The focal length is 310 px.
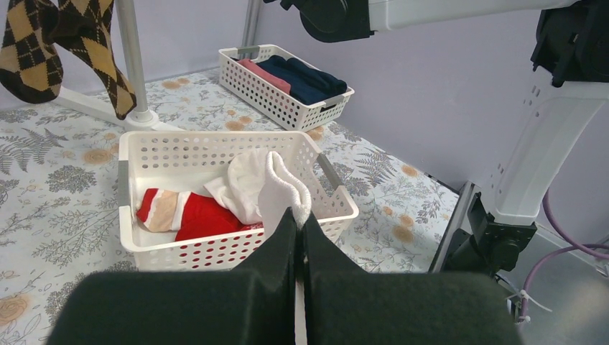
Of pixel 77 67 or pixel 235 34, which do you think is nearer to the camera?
pixel 77 67

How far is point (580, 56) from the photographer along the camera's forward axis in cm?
27.9

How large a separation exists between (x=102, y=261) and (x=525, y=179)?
1.715 feet

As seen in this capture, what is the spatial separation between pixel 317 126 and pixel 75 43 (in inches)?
20.26

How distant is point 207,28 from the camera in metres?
0.80

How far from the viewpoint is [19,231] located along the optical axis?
1.211 ft

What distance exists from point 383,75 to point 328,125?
0.19 m

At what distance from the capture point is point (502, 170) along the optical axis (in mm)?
396

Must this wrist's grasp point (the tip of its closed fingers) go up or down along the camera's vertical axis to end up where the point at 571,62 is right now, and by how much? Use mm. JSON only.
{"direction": "up", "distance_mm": 126}

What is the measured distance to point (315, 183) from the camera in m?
0.53

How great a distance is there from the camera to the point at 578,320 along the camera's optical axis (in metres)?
0.51

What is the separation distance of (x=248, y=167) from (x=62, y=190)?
0.883ft

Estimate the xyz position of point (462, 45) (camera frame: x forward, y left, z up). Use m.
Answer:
(0.663, -0.338, 0.282)

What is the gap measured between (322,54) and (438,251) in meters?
0.58

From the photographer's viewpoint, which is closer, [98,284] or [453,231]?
[98,284]

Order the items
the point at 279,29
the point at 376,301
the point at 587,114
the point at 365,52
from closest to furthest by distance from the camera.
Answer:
1. the point at 376,301
2. the point at 587,114
3. the point at 365,52
4. the point at 279,29

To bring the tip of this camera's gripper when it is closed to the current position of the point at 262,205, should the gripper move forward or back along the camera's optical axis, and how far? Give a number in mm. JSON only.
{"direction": "forward", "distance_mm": 22}

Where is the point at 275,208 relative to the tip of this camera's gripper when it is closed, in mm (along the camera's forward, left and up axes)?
(6, 13, 3)

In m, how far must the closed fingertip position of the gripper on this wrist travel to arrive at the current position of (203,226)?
0.32

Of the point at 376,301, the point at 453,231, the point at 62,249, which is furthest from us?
the point at 453,231

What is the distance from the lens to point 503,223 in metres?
0.41

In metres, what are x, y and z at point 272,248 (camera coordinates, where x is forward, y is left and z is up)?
(0.096, 0.010, -0.023)

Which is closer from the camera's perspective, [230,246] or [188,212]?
[230,246]

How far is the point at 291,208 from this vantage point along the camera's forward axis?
0.14 m

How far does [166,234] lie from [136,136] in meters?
0.15

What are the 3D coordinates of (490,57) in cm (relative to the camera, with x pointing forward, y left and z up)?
(64.3, -38.9, 25.0)

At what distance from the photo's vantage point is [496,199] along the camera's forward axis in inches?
15.87
